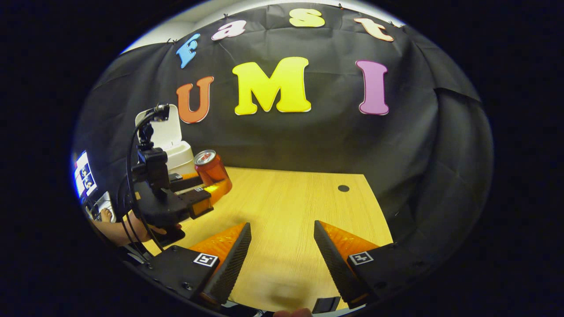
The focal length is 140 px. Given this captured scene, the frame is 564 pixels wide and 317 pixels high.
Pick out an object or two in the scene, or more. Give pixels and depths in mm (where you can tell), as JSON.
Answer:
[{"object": "screen", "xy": [83, 174]}, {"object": "garbage bin", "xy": [176, 152]}, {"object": "pop can", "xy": [212, 171]}, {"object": "wooden desk", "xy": [299, 215], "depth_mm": 457}]

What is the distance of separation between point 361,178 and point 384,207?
350 mm

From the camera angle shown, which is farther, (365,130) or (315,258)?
(365,130)

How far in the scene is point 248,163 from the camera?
76.1 cm

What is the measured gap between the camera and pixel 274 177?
70.6 centimetres

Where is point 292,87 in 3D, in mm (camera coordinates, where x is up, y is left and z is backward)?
(361, -43, -516)

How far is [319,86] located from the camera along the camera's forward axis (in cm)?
49.3

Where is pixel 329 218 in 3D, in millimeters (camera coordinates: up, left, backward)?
(-219, -163, -432)

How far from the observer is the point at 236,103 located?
59.7cm

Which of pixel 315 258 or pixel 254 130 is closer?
pixel 315 258

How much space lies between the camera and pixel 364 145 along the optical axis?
578 mm

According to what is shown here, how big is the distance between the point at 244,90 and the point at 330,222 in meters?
0.715

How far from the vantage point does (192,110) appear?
2.145 feet

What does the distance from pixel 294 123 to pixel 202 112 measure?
1.697ft

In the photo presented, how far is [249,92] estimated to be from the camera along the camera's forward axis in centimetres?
56.1

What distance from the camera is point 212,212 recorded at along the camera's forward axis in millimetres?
465

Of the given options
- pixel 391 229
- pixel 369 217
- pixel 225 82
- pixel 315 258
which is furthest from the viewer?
pixel 391 229

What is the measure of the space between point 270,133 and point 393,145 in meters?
0.610
